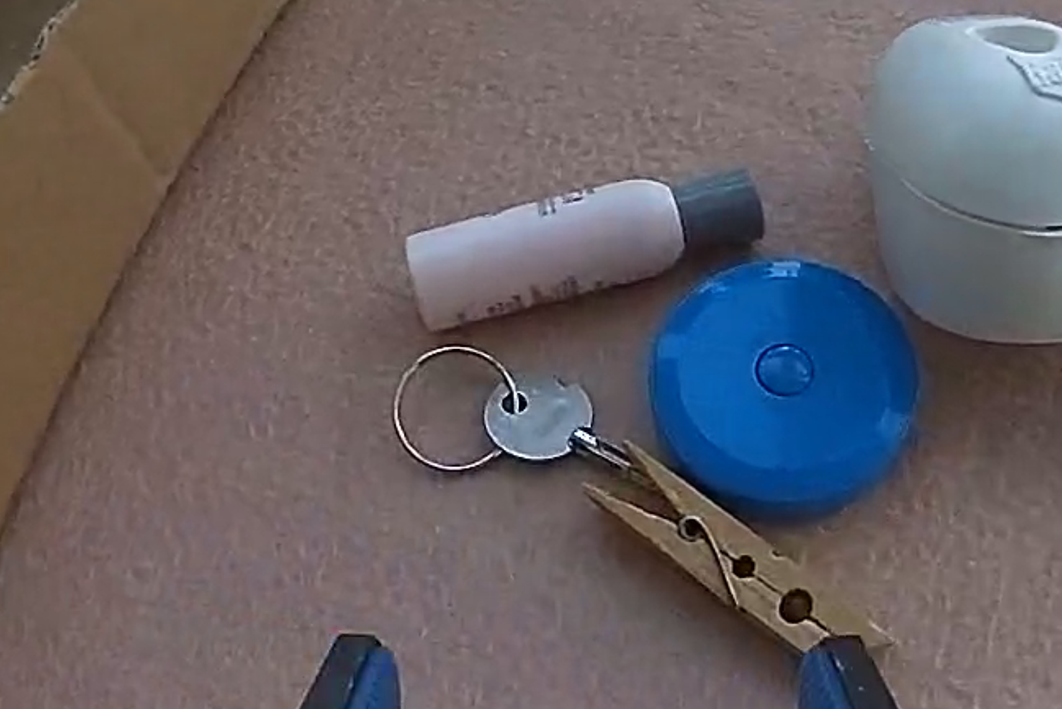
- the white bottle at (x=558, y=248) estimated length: 3 in
